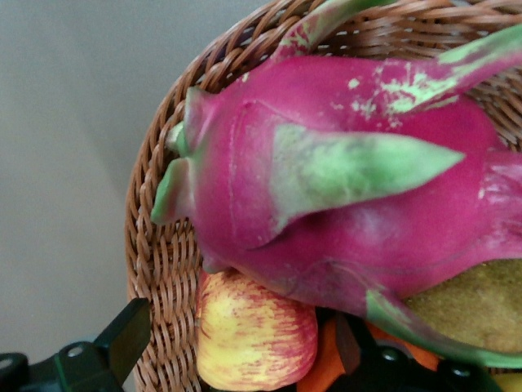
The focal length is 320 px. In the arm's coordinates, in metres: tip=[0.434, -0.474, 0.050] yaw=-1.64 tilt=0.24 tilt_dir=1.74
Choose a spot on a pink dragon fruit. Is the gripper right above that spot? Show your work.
Pink dragon fruit: pixel (348, 181)
Where the gripper would land: (243, 319)
Gap right in the image ≈ 0.049 m
Gap up in the image ≈ 0.079 m
Image right, in the arm's axes = (cos(yaw), sin(yaw)) = (cos(-1.64), sin(-1.64)) = (-0.069, -0.998)
Image up, in the arm's axes = (-sin(yaw), cos(yaw)) = (0.998, -0.069)
Move = gap right × image right + gap up × image up = 0.049 × (-0.069, -0.998) + 0.079 × (0.998, -0.069) = (0.075, -0.054) m
Goal = tip + move = (0.434, -0.474) + (0.075, -0.054) = (0.509, -0.528) m
Distance to move = √(0.075² + (-0.054)²) = 0.092 m
Lined up (within 0.02 m)? 0.092 ≥ 0.02, so no
